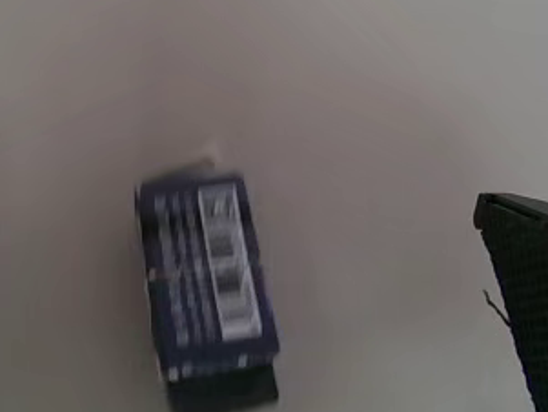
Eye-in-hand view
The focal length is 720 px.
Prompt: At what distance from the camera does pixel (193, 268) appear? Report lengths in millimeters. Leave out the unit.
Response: 98

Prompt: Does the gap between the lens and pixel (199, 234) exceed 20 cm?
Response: nope

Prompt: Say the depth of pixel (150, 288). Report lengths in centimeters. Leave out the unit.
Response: 9.7

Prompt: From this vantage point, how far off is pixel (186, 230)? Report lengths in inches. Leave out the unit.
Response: 3.9

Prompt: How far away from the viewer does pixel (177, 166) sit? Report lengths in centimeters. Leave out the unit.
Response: 10.9

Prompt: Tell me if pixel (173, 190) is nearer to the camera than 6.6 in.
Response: yep

